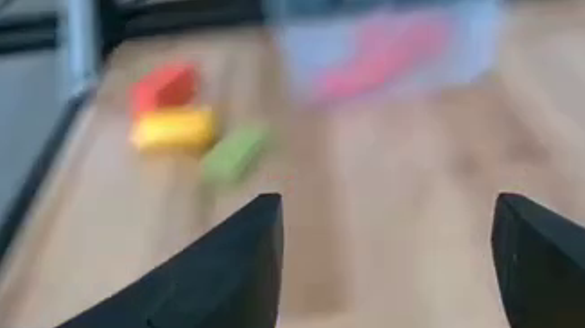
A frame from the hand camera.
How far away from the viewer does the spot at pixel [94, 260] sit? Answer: 41cm
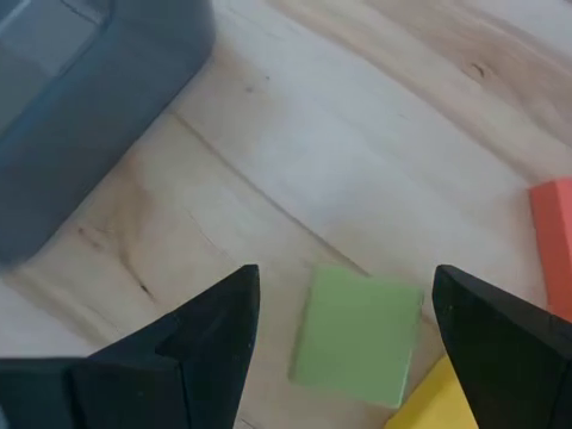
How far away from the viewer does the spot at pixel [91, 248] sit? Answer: 13cm
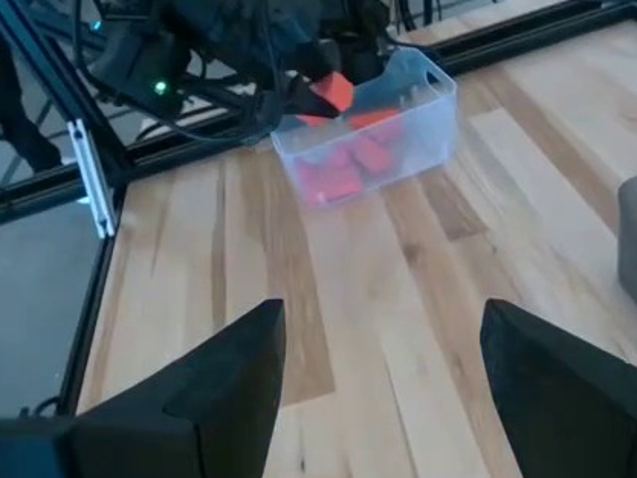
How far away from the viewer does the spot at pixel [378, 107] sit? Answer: 63cm
